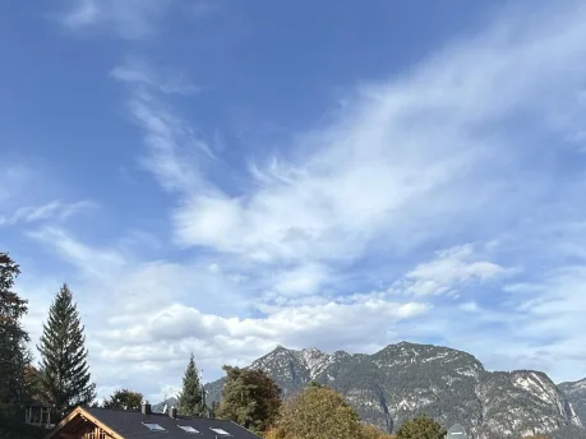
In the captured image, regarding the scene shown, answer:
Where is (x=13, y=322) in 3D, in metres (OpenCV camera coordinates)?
(-21.75, 7.99, 51.23)

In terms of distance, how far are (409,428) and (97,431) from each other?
26.5m

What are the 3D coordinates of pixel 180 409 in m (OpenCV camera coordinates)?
(-12.48, 21.06, 73.01)

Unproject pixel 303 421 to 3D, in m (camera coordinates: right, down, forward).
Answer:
(0.78, 15.41, 49.99)

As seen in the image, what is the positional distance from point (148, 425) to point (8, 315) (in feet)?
55.6

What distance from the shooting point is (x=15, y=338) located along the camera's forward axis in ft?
168

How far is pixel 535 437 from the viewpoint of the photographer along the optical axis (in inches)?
2988

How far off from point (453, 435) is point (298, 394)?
138ft

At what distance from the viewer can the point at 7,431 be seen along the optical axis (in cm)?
4838

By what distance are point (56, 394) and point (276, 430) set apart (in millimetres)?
20139

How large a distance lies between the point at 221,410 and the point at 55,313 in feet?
60.0

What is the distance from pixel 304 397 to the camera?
2076 inches

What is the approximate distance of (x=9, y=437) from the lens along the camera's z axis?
48.2 m

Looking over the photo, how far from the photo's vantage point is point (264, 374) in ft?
219

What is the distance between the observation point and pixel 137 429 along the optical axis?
132 feet

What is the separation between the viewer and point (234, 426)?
49.4 m

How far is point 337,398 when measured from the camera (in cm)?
5560
